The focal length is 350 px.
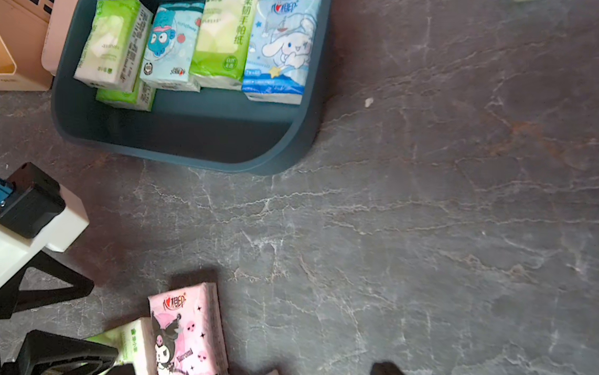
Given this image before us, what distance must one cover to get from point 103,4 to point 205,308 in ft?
0.86

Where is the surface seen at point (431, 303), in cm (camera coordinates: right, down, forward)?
(8.2, 6.9, 24.2)

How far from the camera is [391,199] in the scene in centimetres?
26.0

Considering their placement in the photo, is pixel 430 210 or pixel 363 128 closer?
pixel 430 210

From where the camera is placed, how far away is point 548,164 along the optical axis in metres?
0.24

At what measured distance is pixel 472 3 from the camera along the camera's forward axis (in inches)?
10.58

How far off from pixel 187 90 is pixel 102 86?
3.07 inches

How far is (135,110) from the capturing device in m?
0.33

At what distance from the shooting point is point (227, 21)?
285mm

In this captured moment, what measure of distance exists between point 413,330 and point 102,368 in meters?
0.23

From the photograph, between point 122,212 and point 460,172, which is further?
point 122,212

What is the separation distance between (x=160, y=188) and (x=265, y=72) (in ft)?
0.47

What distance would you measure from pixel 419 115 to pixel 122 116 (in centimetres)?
27.7

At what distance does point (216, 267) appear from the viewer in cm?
28.8

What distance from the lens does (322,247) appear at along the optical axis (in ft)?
0.88

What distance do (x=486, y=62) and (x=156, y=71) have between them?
25.6 cm

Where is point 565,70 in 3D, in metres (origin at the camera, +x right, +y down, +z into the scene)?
(0.162, -0.068, 0.246)

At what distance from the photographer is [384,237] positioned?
25.7 centimetres

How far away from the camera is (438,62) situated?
0.27 m

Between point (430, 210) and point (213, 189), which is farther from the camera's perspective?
point (213, 189)

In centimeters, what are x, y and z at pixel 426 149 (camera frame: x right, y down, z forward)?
(8.5, -2.5, 26.0)
